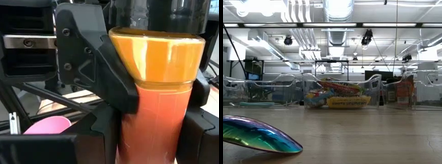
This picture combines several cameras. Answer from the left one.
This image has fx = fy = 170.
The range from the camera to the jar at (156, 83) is 6.5 cm.
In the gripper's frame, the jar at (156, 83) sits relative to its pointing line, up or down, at 2.9 cm up.
